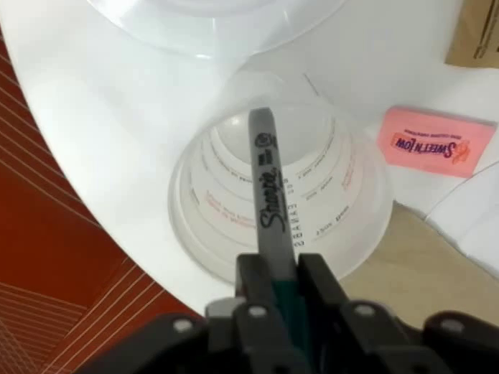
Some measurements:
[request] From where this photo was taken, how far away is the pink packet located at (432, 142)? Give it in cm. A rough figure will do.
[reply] 31 centimeters from the camera.
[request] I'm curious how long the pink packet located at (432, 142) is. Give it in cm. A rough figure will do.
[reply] About 6 centimeters, I think.
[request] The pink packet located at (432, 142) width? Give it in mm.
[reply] 35 millimeters
